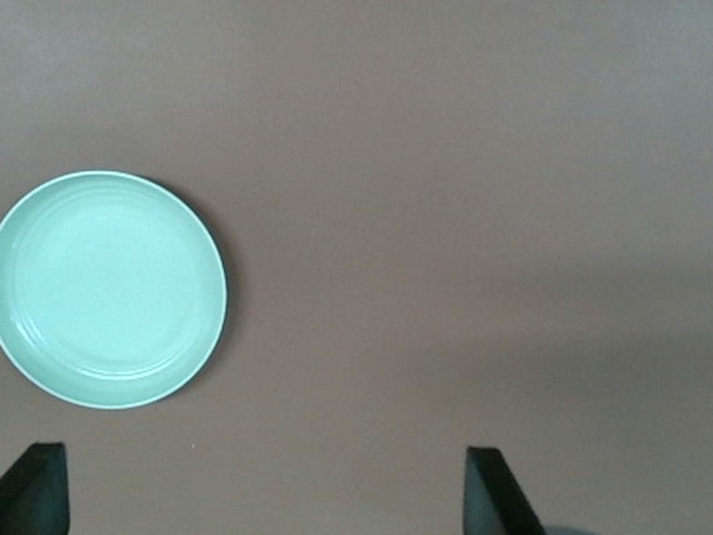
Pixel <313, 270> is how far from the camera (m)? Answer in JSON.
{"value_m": 0.568}
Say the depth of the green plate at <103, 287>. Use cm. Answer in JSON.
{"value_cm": 56.1}
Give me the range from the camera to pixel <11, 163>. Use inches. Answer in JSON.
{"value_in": 21.3}
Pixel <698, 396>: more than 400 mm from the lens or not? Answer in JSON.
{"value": true}
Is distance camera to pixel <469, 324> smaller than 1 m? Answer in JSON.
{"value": true}
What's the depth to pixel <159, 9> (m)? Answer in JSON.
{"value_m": 0.520}
